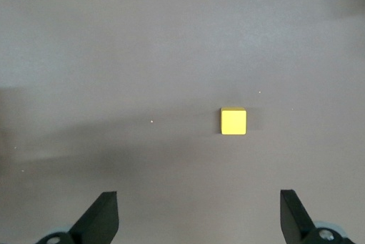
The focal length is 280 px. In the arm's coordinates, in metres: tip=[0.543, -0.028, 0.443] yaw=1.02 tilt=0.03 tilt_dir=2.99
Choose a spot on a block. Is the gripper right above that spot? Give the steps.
Block: at (233, 121)
Going straight down, the gripper lands at: (212, 103)
Gap right in the picture ≈ 0.042 m
Gap up in the picture ≈ -0.033 m
Picture right, in the arm's axes = (cos(yaw), sin(yaw)) = (cos(1.02), sin(1.02)) = (0.523, 0.852)
Picture up, in the arm's axes = (-sin(yaw), cos(yaw)) = (-0.852, 0.523)
Move = gap right × picture right + gap up × picture up = 0.042 × (0.523, 0.852) + (-0.033) × (-0.852, 0.523) = (0.050, 0.019) m
New position = tip + move = (0.543, -0.028) + (0.050, 0.019) = (0.593, -0.009) m
Length of the move = √(0.050² + 0.019²) = 0.053 m
Lined up (within 0.02 m)? 0.053 ≥ 0.02, so no
